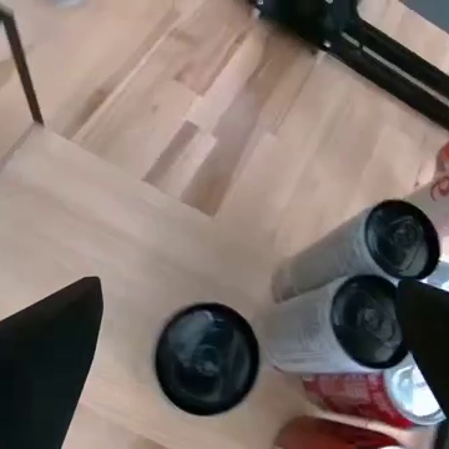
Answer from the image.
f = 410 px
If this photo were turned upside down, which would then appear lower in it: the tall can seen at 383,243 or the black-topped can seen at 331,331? The tall can.
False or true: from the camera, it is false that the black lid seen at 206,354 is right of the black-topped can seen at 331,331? True.
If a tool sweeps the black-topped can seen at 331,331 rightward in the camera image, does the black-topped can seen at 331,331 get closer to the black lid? No.
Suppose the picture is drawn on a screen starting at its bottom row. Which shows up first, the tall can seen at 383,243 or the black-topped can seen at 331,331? The black-topped can.
